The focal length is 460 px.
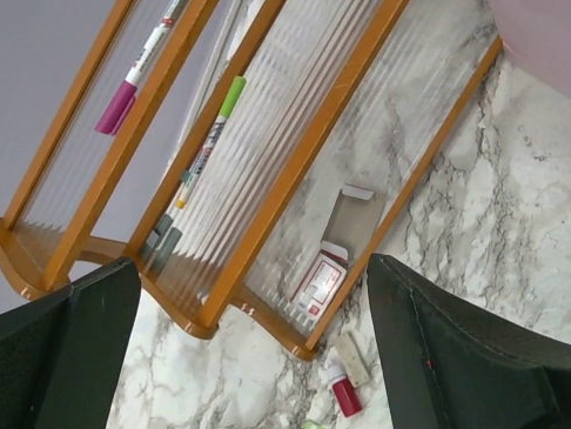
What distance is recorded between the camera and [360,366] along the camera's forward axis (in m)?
0.481

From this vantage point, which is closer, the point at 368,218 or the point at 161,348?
the point at 368,218

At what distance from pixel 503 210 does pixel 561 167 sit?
64 mm

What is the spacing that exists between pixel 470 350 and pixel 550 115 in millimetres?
449

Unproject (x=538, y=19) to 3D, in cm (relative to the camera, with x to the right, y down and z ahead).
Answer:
(18.6, -14.3, 33.7)

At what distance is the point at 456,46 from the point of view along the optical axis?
0.507m

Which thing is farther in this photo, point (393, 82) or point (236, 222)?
point (236, 222)

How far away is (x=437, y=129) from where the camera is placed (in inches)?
19.67

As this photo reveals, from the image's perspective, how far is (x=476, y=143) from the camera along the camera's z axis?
47.6cm

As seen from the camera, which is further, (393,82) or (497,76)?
(393,82)

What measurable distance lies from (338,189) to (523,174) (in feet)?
0.638

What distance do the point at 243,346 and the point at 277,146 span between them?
0.259 metres

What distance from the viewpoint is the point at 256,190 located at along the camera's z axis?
610 millimetres

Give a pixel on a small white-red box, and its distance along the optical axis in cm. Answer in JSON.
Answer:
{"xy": [320, 281], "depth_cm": 51.0}

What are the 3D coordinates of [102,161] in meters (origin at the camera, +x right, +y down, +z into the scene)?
(-0.129, -0.037, 0.321)

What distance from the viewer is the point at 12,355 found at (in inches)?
2.98

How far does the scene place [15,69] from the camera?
514 mm

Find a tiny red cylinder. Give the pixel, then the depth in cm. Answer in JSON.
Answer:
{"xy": [341, 393], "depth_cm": 47.6}

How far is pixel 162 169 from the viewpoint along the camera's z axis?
2.364ft
